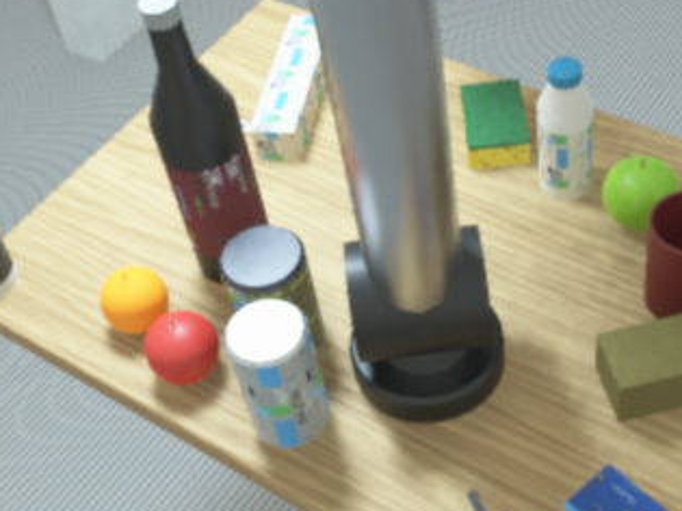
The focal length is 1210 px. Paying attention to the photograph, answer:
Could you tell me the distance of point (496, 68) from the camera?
250.4 cm

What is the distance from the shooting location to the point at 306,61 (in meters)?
1.277

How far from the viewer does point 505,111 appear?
1197 mm

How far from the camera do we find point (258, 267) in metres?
1.003

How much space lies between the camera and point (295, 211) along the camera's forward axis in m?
1.194

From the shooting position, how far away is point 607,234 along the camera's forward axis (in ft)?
3.663

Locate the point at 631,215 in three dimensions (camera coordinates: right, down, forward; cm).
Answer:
(25.9, -3.6, 107.9)

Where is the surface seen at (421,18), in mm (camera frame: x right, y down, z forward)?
(47, -139, 707)

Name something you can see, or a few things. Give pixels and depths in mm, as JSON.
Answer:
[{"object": "box", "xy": [289, 96], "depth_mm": 1244}, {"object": "sponge", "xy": [494, 124], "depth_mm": 1187}]

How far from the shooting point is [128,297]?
42.48 inches

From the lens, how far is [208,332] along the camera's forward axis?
1.047 m
